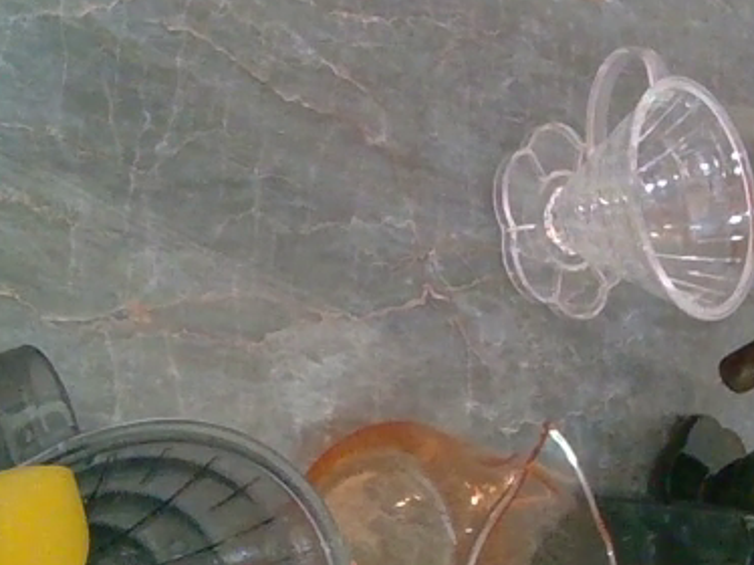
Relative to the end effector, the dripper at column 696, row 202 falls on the right.
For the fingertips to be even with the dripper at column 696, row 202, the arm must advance 11 inches.
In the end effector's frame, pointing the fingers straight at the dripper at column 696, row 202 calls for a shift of 4 inches to the right and 4 inches down.
